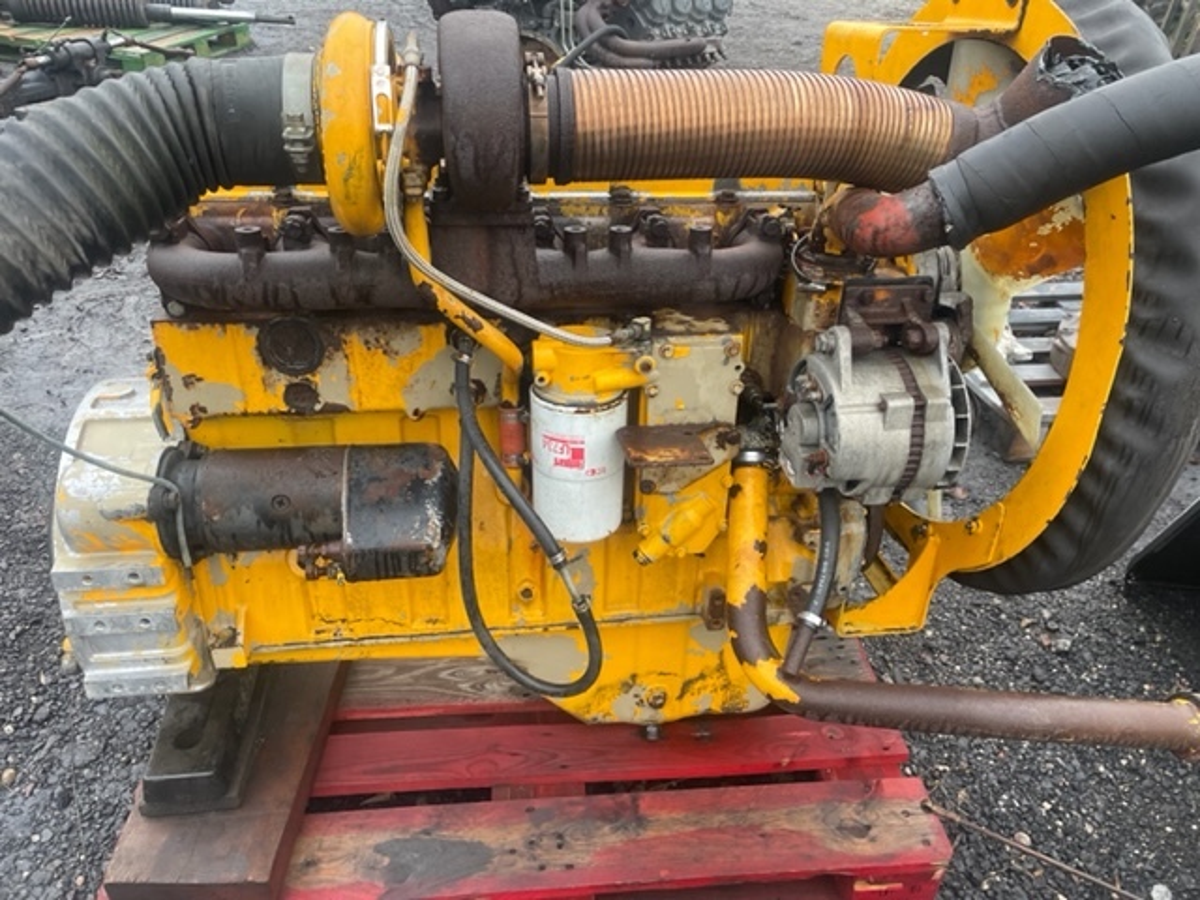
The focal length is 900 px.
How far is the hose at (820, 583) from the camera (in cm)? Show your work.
Endpoints: (834, 490), (796, 676)
Real size: about 25.7 cm
Size in pixels = sqrt((834 - 796)^2 + (676 - 490)^2) = 190 px
Distance = focal length * real size / size in pixels = 900 * 25.7 / 190 = 121.7 cm
